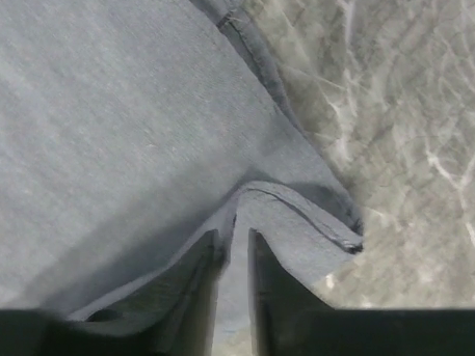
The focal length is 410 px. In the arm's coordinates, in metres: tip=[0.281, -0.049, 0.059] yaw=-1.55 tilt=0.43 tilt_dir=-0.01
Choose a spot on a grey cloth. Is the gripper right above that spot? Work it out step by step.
Grey cloth: at (91, 127)
Going straight down, the gripper lands at: (235, 186)
Gap right in the image ~ -0.062 m
Gap up in the image ~ 0.030 m
Image right, in the arm's axes = (cos(yaw), sin(yaw)) = (cos(-1.55), sin(-1.55)) = (0.021, -1.000)
Image up, in the arm's axes = (-sin(yaw), cos(yaw)) = (1.000, 0.021)
Move = gap right * image right + gap up * image up = -0.062 * (0.021, -1.000) + 0.030 * (1.000, 0.021) = (0.029, 0.063) m
Target = tip + move = (0.281, -0.049) + (0.029, 0.063) = (0.310, 0.014) m
Distance to move = sqrt(0.029**2 + 0.063**2) = 0.069 m
Lined up (within 0.02 m)? 0.069 >= 0.02, so no
